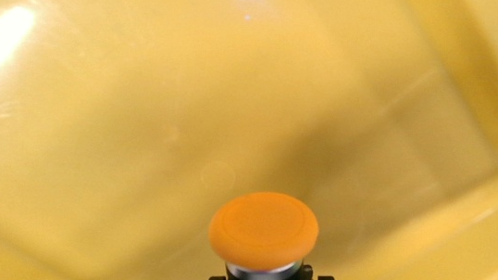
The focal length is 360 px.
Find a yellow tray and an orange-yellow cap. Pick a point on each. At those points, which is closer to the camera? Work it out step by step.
Yellow tray: pixel (374, 87), depth ~ 15.6 cm
Orange-yellow cap: pixel (263, 231), depth ~ 12.9 cm
Depths: 12.9 < 15.6
Closer to the camera: orange-yellow cap
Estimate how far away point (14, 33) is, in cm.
13.4
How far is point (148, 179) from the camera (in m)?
0.168
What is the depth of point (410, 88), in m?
0.157
